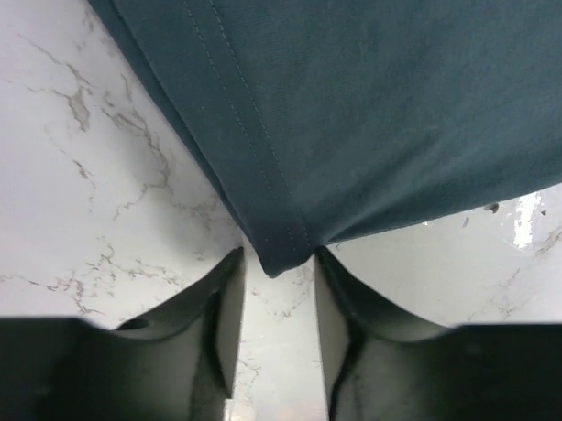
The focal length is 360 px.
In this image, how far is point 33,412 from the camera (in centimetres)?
3.0

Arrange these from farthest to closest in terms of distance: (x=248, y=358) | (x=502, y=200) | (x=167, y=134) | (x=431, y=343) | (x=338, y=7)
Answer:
(x=248, y=358)
(x=502, y=200)
(x=167, y=134)
(x=338, y=7)
(x=431, y=343)

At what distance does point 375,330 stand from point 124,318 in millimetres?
143

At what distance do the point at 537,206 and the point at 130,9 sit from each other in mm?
168

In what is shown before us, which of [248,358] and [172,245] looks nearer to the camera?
[172,245]

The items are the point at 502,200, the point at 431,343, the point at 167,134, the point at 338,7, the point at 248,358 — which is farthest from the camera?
the point at 248,358

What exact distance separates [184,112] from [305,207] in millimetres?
54

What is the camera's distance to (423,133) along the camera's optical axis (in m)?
0.120

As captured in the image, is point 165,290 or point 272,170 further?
point 165,290

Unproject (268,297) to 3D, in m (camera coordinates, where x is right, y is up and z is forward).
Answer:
(-0.006, -0.042, 0.171)

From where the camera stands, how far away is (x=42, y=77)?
0.328 ft

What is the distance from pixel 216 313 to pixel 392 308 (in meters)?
0.041

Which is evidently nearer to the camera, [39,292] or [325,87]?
[325,87]

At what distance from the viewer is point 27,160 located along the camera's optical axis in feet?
0.377

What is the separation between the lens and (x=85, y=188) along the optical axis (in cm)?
12.4

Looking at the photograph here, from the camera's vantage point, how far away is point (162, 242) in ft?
0.468

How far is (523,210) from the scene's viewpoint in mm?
153

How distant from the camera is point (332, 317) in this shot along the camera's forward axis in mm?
86

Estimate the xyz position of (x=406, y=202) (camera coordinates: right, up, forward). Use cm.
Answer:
(4.8, 0.3, 13.8)

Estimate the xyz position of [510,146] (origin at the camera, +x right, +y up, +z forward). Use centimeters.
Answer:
(8.2, 2.3, 12.8)

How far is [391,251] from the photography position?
0.160 meters

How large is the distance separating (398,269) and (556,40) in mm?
104

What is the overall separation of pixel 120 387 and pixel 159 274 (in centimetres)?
11.7
